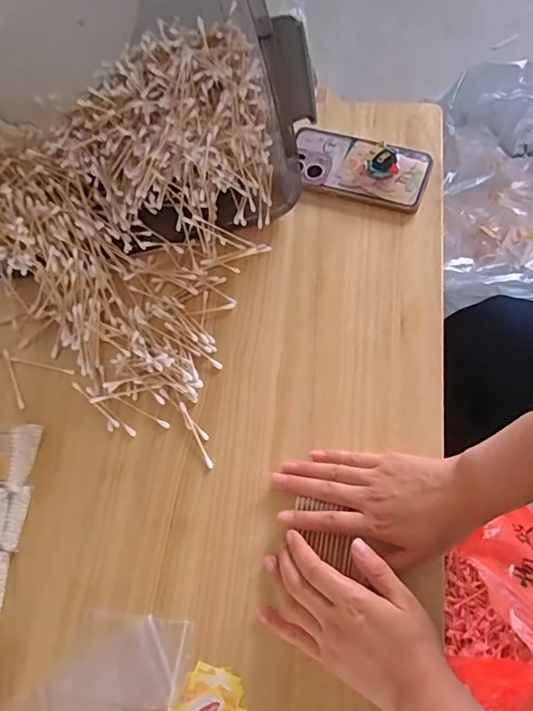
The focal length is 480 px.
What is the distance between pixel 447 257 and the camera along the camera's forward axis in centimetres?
98.0

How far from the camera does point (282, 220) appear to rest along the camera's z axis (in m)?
0.554

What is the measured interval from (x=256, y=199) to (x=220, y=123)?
7.7 cm

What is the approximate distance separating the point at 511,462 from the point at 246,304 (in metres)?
0.310

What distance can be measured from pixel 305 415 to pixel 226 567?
15.4 cm

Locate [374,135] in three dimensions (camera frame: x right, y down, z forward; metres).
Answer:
(0.131, -0.255, 0.576)

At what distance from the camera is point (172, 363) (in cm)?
48.8

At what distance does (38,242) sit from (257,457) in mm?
322

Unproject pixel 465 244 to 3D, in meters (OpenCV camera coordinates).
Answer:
(0.428, -0.234, 0.990)

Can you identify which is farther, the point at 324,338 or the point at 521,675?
the point at 521,675

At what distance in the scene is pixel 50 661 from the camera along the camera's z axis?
422 mm

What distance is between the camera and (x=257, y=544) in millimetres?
423

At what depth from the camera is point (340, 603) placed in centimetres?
35.0

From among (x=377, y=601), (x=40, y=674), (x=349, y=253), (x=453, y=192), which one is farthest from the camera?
(x=453, y=192)

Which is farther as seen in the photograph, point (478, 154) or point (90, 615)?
point (478, 154)

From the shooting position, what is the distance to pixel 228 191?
0.553m

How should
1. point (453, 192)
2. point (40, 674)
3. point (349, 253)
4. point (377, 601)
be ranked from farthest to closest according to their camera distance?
point (453, 192), point (349, 253), point (40, 674), point (377, 601)

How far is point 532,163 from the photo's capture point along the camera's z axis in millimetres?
1037

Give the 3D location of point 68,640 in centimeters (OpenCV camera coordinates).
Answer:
(-16.6, 24.6, 42.6)

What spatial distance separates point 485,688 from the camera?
0.564 meters

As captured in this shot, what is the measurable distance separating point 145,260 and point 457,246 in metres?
0.685

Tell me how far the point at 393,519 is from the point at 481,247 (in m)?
0.809

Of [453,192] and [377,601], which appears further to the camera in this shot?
[453,192]
